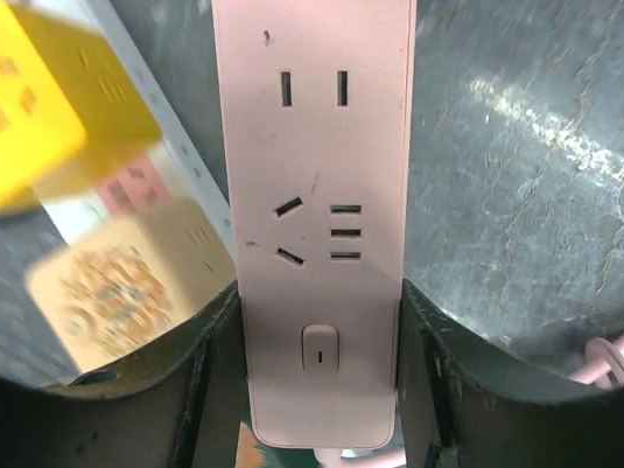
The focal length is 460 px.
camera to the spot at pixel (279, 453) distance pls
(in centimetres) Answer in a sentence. Along the camera's viewing axis, the spot at pixel (279, 453) is 17.7 centimetres out.
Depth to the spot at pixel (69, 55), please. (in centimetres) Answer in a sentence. The camera is separated from the spot at pixel (69, 55) by 17.4 centimetres.
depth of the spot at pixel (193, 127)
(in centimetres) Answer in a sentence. From the viewpoint of this photo, the spot at pixel (193, 127) is 24.5 centimetres away.
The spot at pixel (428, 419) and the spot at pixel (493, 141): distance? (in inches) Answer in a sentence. Measured point to point, the spot at pixel (428, 419) and the spot at pixel (493, 141) are 6.6 inches apart.
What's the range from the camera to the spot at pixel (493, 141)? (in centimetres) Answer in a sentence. In camera coordinates, the spot at pixel (493, 141) has a depth of 21.9 centimetres.
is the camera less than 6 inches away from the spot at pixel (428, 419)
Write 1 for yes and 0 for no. 1
